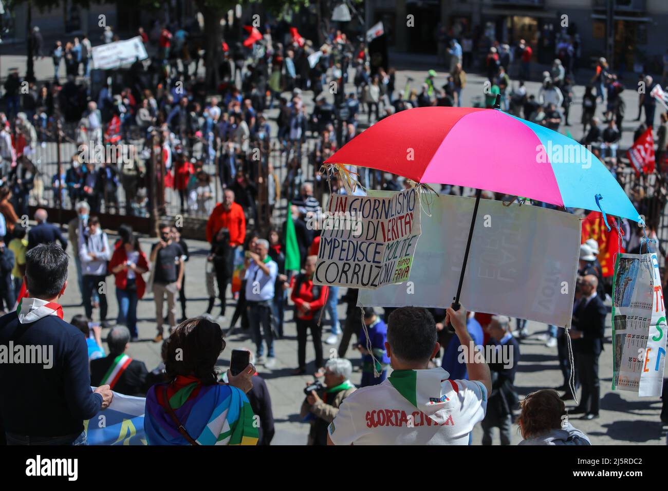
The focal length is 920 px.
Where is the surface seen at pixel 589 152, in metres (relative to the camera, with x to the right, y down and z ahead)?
(1.33, -0.48, 4.78)

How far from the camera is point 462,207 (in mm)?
5043

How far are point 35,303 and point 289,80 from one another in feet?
89.8

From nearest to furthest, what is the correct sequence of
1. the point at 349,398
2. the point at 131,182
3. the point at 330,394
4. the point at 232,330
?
the point at 349,398 < the point at 330,394 < the point at 232,330 < the point at 131,182

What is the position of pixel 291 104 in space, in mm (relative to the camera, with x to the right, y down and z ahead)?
(-1148, -3832, 24828)

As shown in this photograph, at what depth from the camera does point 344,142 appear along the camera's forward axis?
2005 centimetres

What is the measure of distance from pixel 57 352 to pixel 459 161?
6.82 feet

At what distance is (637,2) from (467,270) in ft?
104

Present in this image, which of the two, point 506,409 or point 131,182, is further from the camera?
point 131,182

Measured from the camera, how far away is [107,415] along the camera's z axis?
199 inches

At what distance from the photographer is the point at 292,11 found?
4088 centimetres

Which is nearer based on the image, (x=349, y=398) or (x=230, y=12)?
(x=349, y=398)

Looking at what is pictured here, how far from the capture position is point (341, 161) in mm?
4723

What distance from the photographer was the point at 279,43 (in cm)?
3450

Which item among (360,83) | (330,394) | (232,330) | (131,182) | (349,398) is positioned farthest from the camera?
(360,83)

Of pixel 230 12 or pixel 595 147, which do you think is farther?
pixel 230 12

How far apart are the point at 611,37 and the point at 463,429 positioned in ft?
102

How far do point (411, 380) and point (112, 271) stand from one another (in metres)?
9.08

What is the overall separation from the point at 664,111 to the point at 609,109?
2.66 meters

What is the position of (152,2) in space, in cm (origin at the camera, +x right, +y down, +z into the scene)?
(-621, -833, 3145)

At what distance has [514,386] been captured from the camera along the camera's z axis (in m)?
9.45

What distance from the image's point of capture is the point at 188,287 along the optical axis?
48.2 ft

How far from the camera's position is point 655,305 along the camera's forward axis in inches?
181
